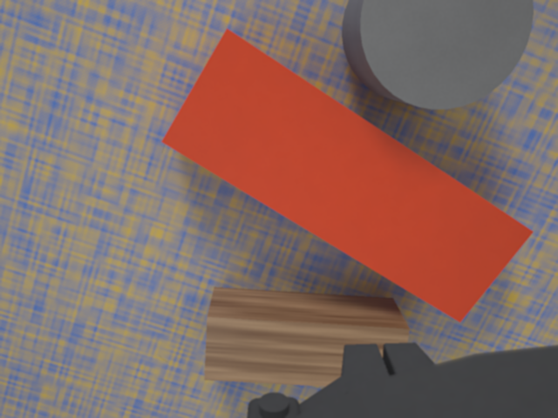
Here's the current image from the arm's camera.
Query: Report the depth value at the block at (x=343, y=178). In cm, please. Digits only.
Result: 17.9
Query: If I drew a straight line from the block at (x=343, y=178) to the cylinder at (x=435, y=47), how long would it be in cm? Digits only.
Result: 5.2
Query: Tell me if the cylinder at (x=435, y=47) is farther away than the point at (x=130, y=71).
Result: No
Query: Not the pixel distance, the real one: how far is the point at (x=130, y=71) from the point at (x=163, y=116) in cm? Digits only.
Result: 2.0
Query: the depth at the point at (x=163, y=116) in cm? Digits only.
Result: 19.8
